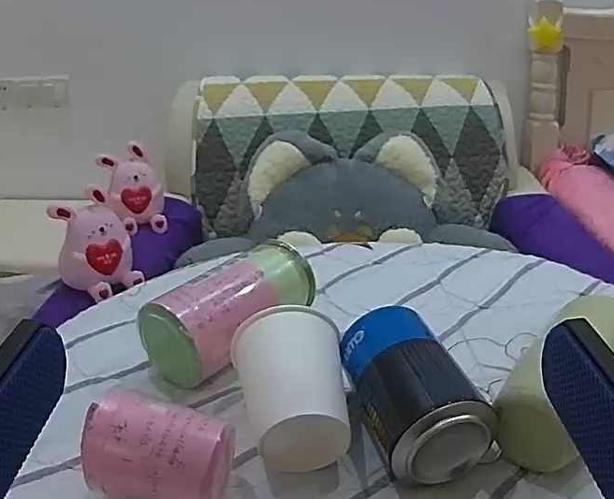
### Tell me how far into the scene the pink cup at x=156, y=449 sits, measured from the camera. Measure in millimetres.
269

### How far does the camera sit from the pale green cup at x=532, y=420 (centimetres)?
29.2

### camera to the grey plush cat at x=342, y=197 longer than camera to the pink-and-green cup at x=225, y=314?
Yes

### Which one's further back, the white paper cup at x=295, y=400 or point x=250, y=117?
point x=250, y=117

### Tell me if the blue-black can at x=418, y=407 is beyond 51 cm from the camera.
No

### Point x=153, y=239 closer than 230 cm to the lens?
Yes

